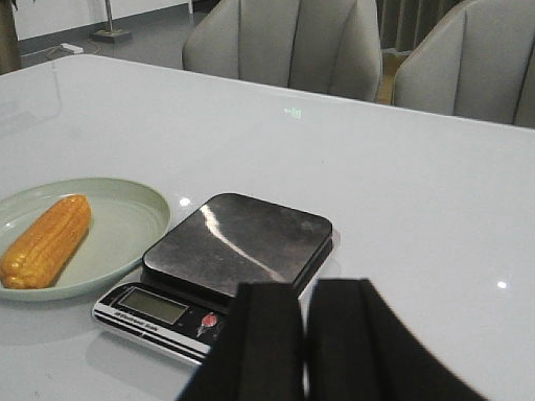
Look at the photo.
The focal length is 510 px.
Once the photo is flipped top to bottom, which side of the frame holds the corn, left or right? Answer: Left.
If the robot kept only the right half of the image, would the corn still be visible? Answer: No.
